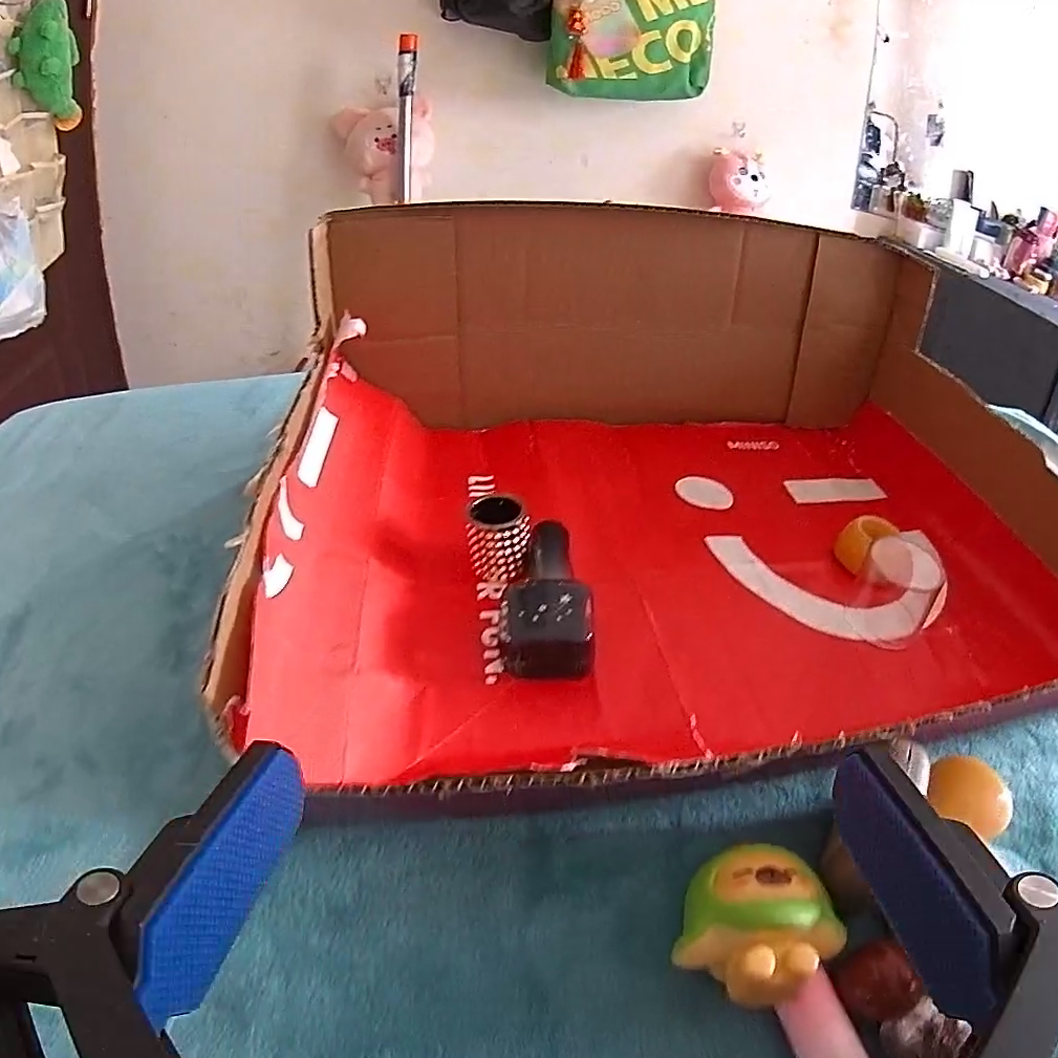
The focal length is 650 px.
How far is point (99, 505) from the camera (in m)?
0.310
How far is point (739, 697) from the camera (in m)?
0.233
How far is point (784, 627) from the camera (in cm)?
26.4
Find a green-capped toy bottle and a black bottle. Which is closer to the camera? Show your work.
Green-capped toy bottle: pixel (754, 919), depth ≈ 14.0 cm
Black bottle: pixel (545, 605), depth ≈ 23.6 cm
Comparison: 14.0 < 23.6
Closer: green-capped toy bottle
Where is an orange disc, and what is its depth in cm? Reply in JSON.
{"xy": [968, 797], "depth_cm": 18.2}
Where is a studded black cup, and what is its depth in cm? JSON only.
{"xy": [499, 539], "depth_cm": 26.2}
